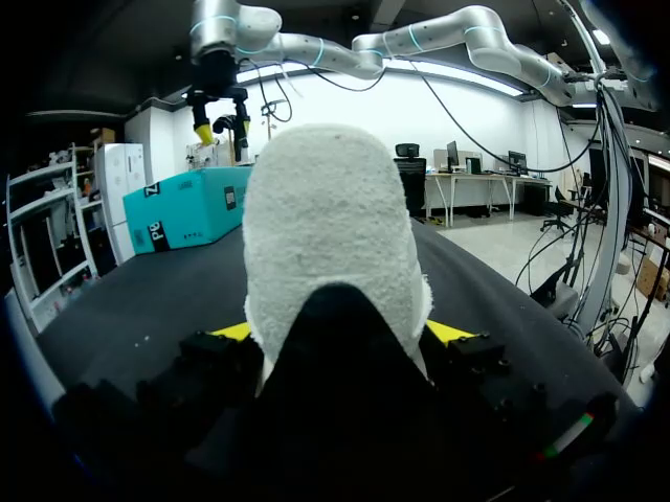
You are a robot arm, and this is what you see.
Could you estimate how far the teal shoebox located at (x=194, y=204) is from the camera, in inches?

14.4 inches

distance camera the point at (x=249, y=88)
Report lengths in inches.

98.4 inches

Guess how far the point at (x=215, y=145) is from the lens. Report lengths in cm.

277.6 centimetres

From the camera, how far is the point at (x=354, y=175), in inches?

2.5 inches

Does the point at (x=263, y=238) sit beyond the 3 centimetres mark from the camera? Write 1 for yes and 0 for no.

1

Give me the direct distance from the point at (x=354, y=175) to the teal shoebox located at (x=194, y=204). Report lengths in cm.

42.7 centimetres

